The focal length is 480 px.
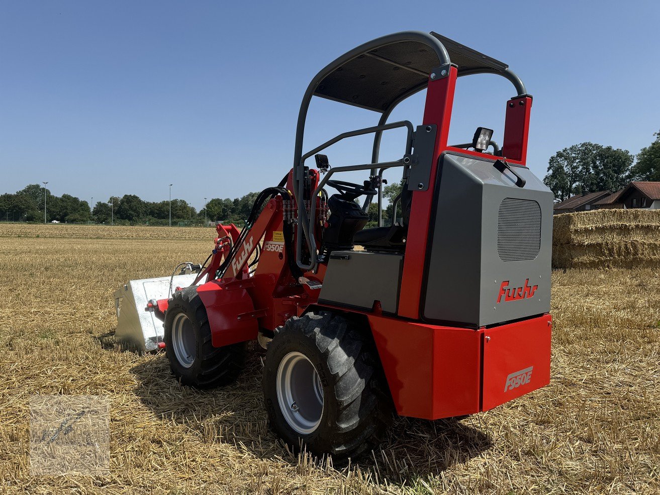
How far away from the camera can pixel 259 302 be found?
4465mm

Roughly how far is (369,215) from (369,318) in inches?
61.1

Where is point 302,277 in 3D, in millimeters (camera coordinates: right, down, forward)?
(-224, 249, 3969)

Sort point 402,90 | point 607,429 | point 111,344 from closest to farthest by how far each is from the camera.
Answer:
point 607,429, point 402,90, point 111,344

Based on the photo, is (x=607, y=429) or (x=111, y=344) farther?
(x=111, y=344)

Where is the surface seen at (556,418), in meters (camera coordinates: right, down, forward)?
(1.75, 1.32, 3.71)

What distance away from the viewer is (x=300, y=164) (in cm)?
372

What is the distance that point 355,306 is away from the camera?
318 centimetres

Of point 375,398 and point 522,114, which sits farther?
point 522,114

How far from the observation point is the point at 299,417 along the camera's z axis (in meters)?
3.35

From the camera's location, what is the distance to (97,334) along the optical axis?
6117 millimetres

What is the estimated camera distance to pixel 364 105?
4.46m

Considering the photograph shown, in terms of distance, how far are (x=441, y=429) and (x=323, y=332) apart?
131 centimetres

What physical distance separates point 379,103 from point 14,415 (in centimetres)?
403

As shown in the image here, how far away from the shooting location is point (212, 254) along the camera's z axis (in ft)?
16.8

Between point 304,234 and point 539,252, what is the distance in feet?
5.56

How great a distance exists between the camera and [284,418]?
131 inches

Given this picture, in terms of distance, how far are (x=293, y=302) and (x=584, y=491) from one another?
7.84 feet

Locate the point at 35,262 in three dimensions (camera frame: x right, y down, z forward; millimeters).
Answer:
(-8667, 430, 14148)

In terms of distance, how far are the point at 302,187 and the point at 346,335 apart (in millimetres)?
1238

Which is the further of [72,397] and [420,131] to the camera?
[72,397]

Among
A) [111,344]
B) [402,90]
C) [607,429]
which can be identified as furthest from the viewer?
[111,344]

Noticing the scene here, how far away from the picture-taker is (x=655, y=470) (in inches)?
117
